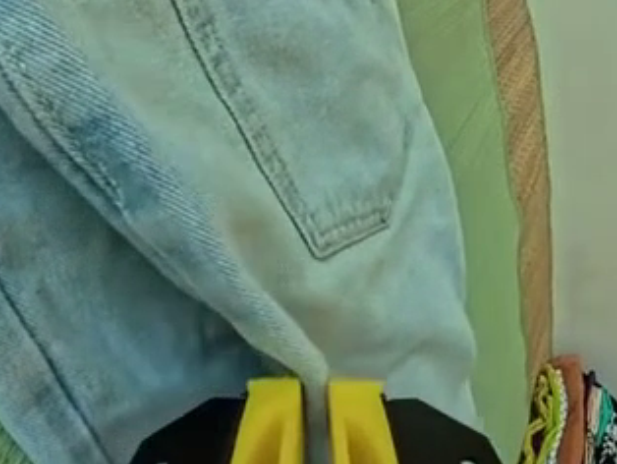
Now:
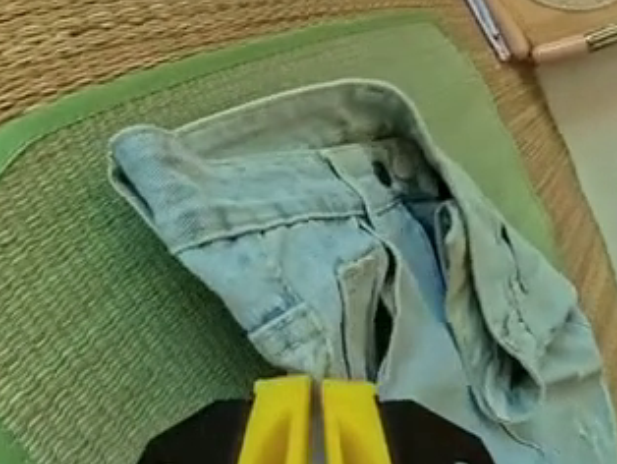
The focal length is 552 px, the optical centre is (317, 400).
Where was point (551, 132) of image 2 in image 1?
out of view
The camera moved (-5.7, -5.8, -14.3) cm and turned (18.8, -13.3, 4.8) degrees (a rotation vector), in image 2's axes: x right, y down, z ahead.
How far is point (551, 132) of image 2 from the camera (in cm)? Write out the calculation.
In image 1: out of view, so can't triangulate
Depth ~ 76.1 cm
